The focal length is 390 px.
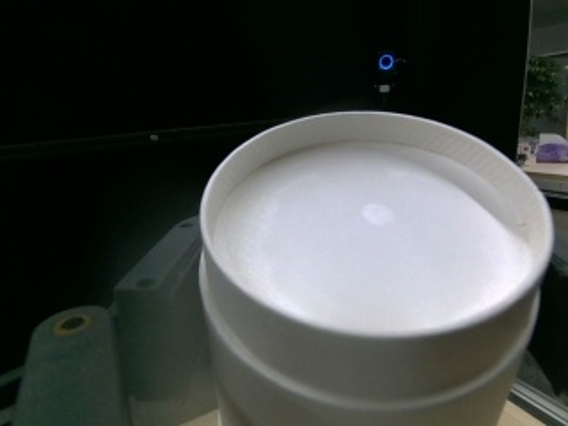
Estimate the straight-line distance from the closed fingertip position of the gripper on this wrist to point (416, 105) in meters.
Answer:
1.427

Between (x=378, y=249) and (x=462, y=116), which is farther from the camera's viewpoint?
(x=462, y=116)

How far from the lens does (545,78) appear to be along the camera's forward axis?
3.628 metres

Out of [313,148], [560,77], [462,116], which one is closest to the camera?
[313,148]

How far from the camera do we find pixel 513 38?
1127mm

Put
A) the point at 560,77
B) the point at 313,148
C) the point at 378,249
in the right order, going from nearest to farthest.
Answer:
1. the point at 378,249
2. the point at 313,148
3. the point at 560,77

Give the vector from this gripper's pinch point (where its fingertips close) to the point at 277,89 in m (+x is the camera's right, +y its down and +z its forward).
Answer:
(-0.036, -0.393, 1.102)

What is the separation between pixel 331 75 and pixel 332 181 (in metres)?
1.277

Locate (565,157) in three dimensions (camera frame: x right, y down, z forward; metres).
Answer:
(1.187, -0.237, 1.513)

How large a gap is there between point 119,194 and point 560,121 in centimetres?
401.9

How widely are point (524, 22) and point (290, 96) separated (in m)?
0.752

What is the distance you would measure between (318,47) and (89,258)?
92.8cm

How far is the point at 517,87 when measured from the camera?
3.764 ft

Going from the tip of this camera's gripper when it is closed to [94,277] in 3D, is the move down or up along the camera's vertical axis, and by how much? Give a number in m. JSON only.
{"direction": "down", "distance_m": 0.170}

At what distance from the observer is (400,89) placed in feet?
4.586

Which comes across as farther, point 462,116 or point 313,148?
point 462,116

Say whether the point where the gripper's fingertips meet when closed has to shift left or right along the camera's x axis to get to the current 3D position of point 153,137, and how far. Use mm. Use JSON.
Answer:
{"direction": "left", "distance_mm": 373}

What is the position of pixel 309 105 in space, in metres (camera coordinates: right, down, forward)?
(0.087, -0.352, 1.262)

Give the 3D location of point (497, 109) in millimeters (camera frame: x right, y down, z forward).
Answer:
(700, -341, 1197)

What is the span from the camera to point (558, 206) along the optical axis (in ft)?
3.510

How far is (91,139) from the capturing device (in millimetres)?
1047

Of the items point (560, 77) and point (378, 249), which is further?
point (560, 77)

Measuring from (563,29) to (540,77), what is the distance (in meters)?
0.538

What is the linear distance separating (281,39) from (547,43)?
12.920 feet

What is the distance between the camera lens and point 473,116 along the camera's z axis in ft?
4.109

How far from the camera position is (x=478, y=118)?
1.241 metres

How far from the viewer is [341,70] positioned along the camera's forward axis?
1290 millimetres
